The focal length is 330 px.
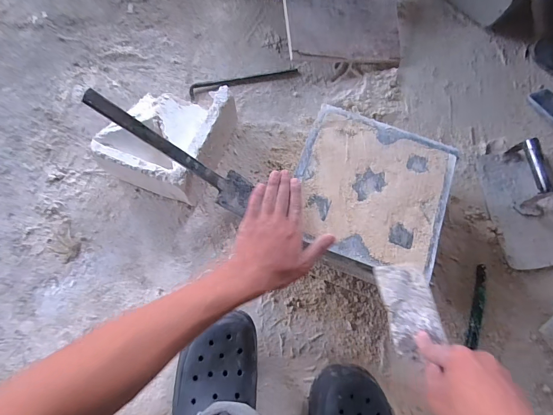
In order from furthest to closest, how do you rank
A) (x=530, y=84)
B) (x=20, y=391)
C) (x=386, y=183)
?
(x=530, y=84)
(x=386, y=183)
(x=20, y=391)

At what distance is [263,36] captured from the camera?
2.360ft

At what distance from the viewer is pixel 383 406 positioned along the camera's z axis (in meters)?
0.465

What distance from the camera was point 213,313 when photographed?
332 mm

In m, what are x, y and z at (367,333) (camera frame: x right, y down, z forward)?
(0.153, 0.211, 0.548)

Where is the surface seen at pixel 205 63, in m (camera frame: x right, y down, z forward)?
(-0.150, -0.306, 0.697)

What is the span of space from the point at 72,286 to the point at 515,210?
0.808m

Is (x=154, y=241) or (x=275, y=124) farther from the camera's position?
(x=275, y=124)

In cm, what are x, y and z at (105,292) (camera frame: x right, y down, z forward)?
(-28.4, 14.1, 54.4)

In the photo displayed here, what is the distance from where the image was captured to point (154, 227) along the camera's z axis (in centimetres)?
58.0

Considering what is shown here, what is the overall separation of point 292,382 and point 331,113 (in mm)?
432

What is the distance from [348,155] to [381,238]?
0.442 feet

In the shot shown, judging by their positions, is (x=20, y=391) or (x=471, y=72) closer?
(x=20, y=391)

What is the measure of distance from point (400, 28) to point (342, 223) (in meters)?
0.511

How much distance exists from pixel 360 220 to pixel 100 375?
356mm

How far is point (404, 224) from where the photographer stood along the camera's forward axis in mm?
476

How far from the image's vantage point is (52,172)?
62.0 cm

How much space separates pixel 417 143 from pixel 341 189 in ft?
0.487

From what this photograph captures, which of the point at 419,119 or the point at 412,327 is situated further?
the point at 419,119

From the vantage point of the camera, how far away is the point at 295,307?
55.7 cm

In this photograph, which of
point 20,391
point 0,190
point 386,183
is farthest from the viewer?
point 0,190

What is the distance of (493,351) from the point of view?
1.844ft

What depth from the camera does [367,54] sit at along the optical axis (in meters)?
0.690
